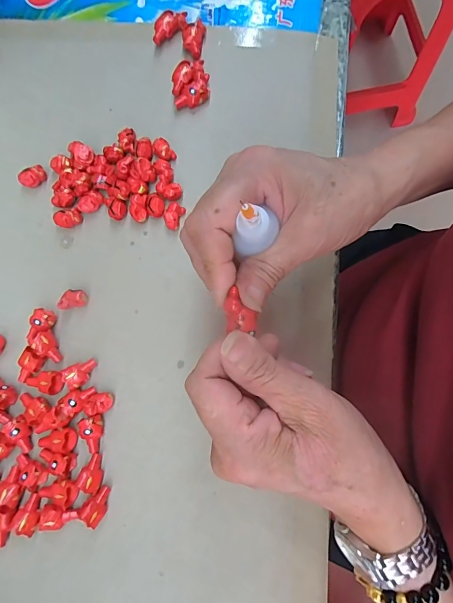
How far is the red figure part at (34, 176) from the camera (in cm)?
29.9
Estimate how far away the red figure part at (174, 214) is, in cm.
29.0
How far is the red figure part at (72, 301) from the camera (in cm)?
28.1
